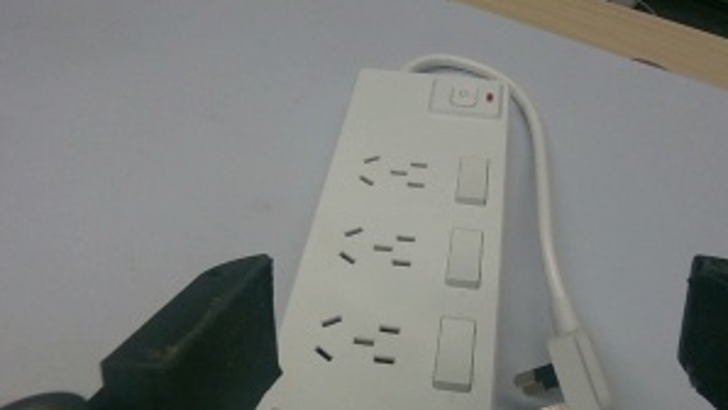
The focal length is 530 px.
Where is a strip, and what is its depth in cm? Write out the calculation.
Position in the image: (401, 279)
Edge pixels: (302, 262), (498, 289)
Span in pixels = sqrt((498 - 302)^2 + (289 - 262)^2) = 198 px
Actual span: about 8.4 cm
Depth = focal length * actual span / span in pixels = 530 * 8.4 / 198 = 22.5 cm
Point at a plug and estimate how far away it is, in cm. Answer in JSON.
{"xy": [570, 391], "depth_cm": 19.1}
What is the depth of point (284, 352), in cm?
20.4
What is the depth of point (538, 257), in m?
0.260
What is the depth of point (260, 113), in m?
0.313
